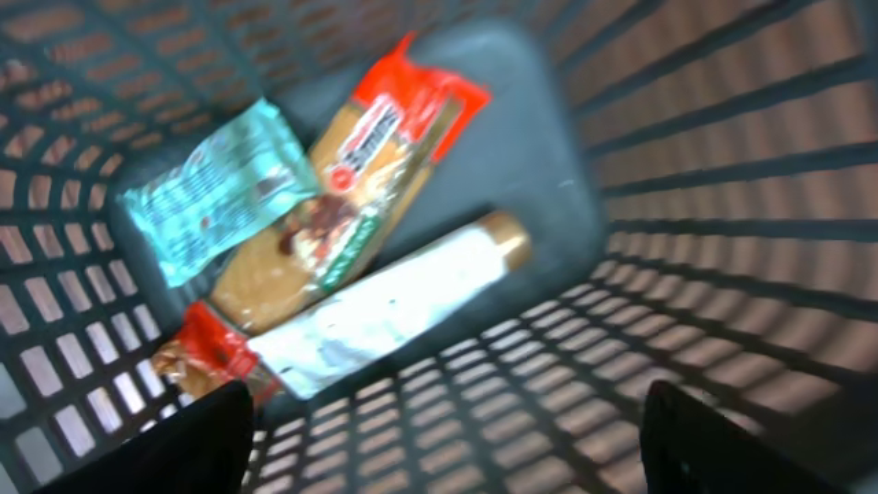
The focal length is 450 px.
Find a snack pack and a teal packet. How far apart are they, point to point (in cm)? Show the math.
Snack pack: pixel (413, 104), depth: about 31.8 cm
Teal packet: pixel (209, 203), depth: about 31.0 cm
Difference across the image: about 15.9 cm
Depth difference = 31.8 - 31.0 = 0.8 cm
Total distance = sqrt(difference across the image^2 + depth difference^2) = sqrt(15.9^2 + 0.8^2) = 15.9 cm
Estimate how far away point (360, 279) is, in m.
0.350
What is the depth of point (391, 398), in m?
0.321
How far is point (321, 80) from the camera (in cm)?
32.9
